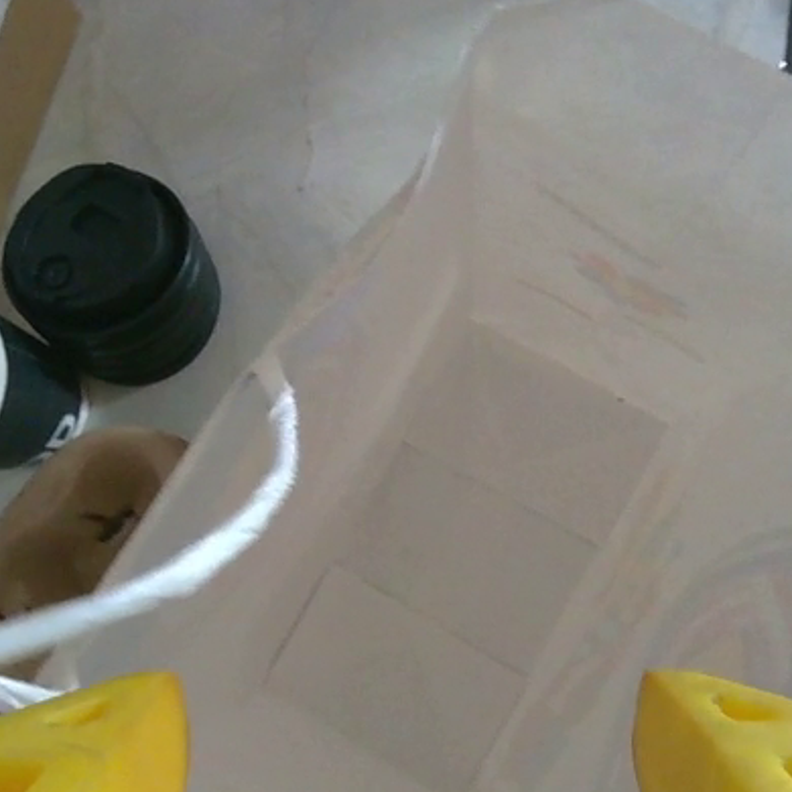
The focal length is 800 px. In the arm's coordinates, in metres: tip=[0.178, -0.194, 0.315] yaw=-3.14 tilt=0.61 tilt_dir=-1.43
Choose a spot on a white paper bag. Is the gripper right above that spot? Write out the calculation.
White paper bag: at (669, 382)
Going straight down, the gripper lands at: (463, 576)
Gap right in the picture ≈ 0.098 m
Gap up in the picture ≈ 0.091 m
Picture right, in the arm's axes = (cos(yaw), sin(yaw)) = (cos(-3.14), sin(-3.14)) = (-1.000, -0.002)
Picture up, in the arm's axes = (-sin(yaw), cos(yaw)) = (0.002, -1.000)
Move = gap right × picture right + gap up × picture up = 0.098 × (-1.000, -0.002) + 0.091 × (0.002, -1.000) = (-0.098, -0.091) m
Goal = tip + move = (0.178, -0.194) + (-0.098, -0.091) = (0.080, -0.285) m
Distance to move = √((-0.098)² + (-0.091)²) = 0.134 m
Lined up (within 0.02 m)? 0.134 ≥ 0.02, so no
